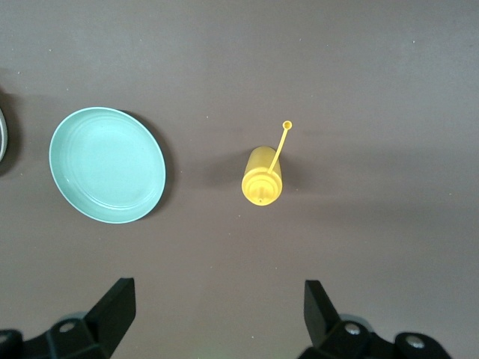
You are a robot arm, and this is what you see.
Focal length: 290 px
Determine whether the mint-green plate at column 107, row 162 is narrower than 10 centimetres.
no
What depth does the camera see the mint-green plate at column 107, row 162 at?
About 49.4 centimetres from the camera.
